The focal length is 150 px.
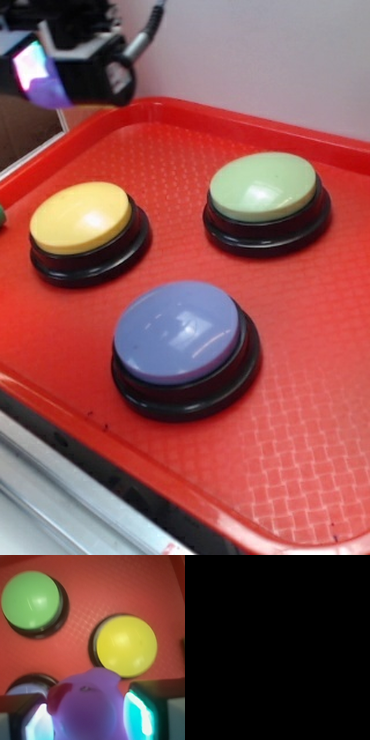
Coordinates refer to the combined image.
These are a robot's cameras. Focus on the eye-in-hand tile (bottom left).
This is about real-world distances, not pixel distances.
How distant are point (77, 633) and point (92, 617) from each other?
0.096ft

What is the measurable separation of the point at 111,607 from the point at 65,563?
0.301ft

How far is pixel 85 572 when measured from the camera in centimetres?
21.0

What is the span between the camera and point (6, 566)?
207mm

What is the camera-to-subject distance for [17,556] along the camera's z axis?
0.663 feet

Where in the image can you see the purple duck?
(86, 713)

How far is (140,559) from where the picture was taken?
8.40 inches

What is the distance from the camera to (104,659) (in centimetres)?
17.4

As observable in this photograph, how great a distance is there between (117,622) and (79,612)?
61 mm

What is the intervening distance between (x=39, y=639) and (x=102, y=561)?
0.474ft

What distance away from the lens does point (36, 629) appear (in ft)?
0.58

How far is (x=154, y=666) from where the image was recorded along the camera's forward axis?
0.683 ft

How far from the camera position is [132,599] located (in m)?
0.21

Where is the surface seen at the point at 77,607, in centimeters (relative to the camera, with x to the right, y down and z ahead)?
(-2.0, -5.6, 20.7)

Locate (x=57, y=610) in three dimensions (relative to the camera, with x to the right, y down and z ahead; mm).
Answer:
(-42, -45, 180)
